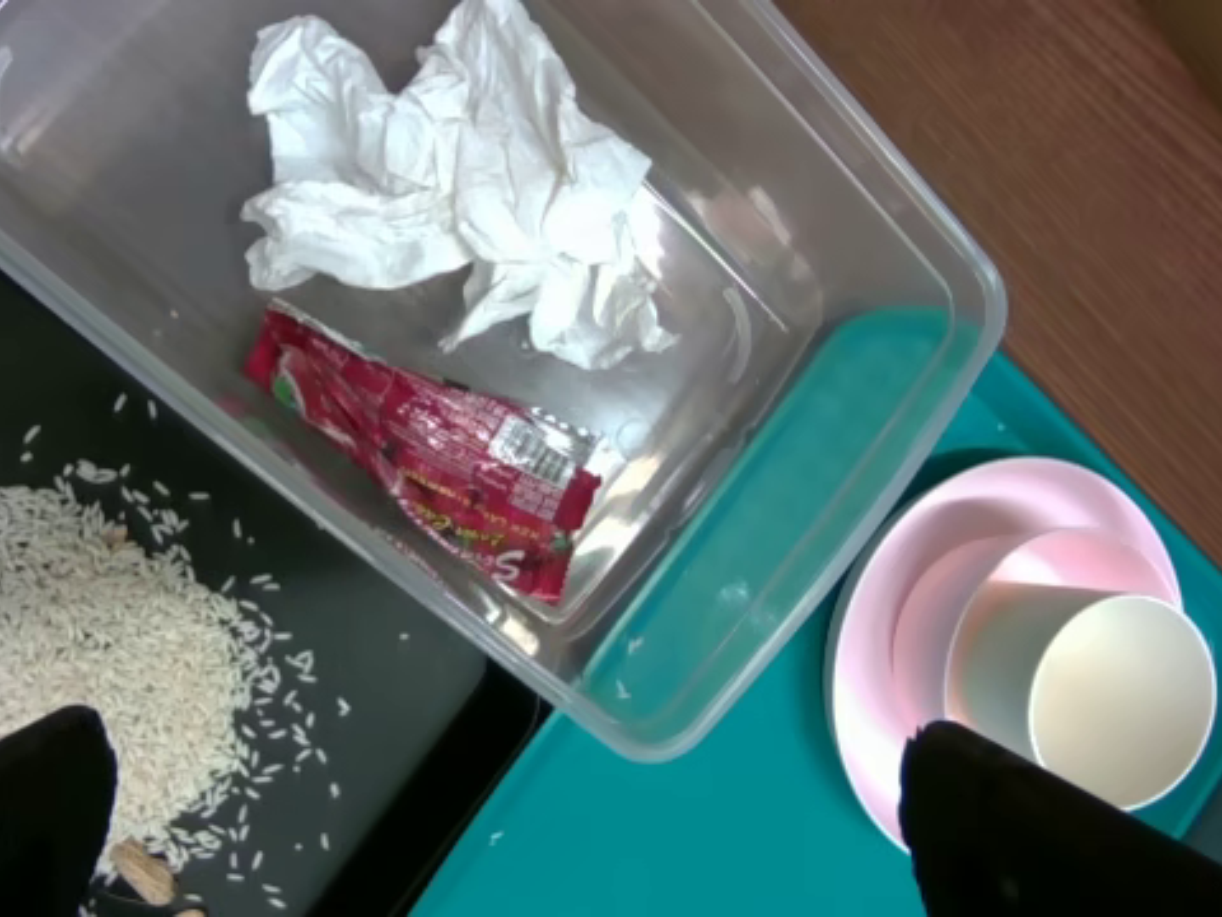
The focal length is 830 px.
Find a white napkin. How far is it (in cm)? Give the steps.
Pixel: (454, 174)
Edge pixels: (276, 184), (640, 184)
Size in the image = 640 - 276 = 364 px
Actual size: about 11.9 cm
Distance = focal length * actual size / size in the image = 830 * 11.9 / 364 = 27.1 cm
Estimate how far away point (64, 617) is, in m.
0.290
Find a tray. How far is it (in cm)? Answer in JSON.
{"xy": [731, 831], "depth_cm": 35.6}
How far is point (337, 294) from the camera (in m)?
0.295
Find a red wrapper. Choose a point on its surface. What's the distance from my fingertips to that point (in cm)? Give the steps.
Where the fingertips would meet: pixel (504, 754), depth: about 9.5 cm
Red wrapper: pixel (472, 459), depth: about 30.4 cm
Ahead = object depth - fingertip depth = 30.4 - 9.5 = 20.9 cm
Right of the fingertips: about -1.4 cm
Down from the fingertips: about -3.5 cm
Straight-line distance = sqrt(ahead^2 + right^2 + down^2) = sqrt(20.9^2 + (-1.4)^2 + (-3.5)^2) = 21.2 cm
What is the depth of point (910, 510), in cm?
34.2
